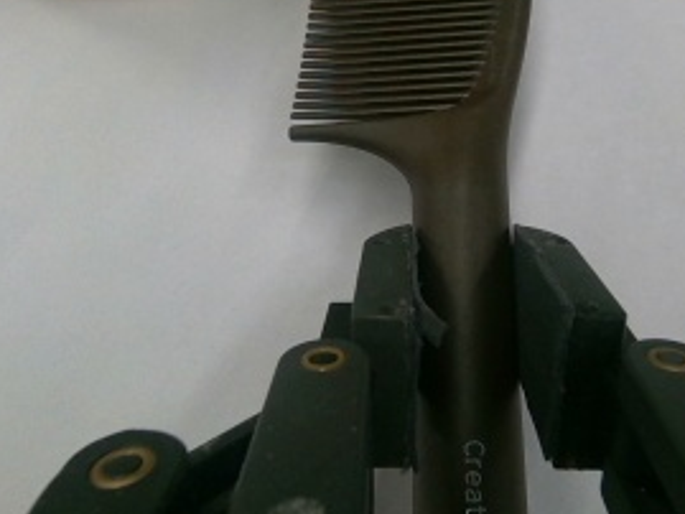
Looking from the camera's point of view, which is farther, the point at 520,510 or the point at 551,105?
the point at 551,105

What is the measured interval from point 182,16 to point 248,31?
19 millimetres

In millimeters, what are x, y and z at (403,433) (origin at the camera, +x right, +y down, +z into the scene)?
(9, 25, 78)

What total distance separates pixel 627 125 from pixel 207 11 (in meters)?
0.120

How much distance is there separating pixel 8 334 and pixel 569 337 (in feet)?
0.394

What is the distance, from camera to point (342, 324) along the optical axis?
0.090m

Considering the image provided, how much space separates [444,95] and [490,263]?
0.108 feet

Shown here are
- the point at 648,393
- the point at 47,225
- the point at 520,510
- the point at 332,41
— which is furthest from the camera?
the point at 47,225

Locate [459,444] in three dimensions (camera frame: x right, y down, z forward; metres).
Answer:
(0.019, 0.030, 0.085)

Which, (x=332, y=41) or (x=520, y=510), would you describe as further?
(x=332, y=41)

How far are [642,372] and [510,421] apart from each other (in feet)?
0.090

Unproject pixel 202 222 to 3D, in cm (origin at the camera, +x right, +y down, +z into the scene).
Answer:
(-3.3, -0.8, 13.7)

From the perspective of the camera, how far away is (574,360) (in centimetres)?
7.2

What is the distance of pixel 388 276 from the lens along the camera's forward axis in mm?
86

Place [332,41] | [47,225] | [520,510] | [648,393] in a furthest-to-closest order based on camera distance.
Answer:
[47,225]
[332,41]
[520,510]
[648,393]

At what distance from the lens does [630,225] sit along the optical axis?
0.129 meters

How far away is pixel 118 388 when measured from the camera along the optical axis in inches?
4.90

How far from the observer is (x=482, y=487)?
0.083 meters

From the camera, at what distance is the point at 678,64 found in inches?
5.70

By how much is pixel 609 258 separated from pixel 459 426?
0.066 metres

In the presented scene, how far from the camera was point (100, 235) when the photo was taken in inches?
5.44

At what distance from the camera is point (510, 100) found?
0.104 metres

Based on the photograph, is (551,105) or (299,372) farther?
(551,105)
